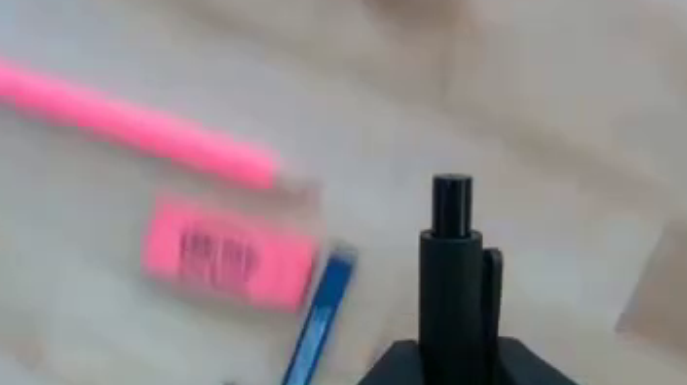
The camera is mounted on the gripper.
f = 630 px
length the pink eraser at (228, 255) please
2.1 in
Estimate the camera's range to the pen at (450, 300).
3.9 in
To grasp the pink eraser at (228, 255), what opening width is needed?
1.0 in
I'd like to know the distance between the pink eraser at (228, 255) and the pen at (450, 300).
4.3 in
